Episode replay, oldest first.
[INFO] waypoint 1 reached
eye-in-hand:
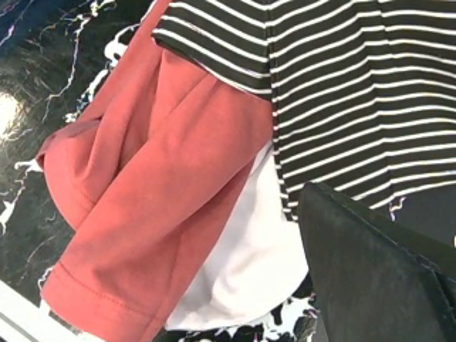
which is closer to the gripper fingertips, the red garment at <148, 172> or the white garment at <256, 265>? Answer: The red garment.
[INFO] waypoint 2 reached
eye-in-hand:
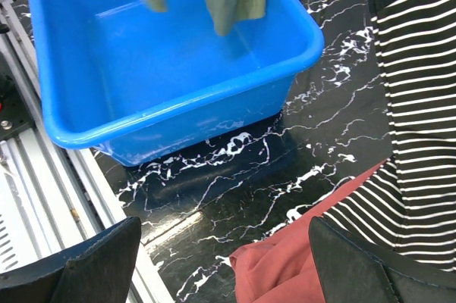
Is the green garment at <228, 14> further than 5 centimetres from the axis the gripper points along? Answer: No.
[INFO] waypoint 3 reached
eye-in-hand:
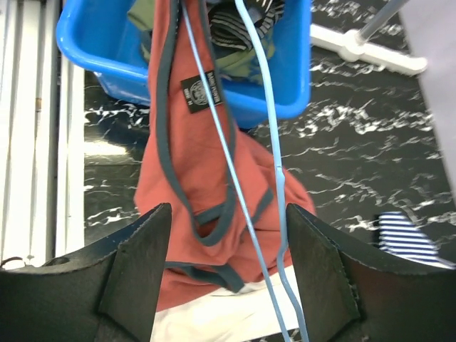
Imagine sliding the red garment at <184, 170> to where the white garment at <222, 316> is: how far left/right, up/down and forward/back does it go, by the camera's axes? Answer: Right by 4.5 centimetres, down by 20.0 centimetres and forward by 4.5 centimetres.
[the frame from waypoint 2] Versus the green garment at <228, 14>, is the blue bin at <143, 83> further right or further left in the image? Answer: Left.
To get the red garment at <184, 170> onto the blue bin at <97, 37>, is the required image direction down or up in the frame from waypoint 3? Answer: Up.
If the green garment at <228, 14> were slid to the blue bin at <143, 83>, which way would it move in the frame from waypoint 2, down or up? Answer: Down.
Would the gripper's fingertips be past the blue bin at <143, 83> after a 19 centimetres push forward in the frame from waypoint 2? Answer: No.
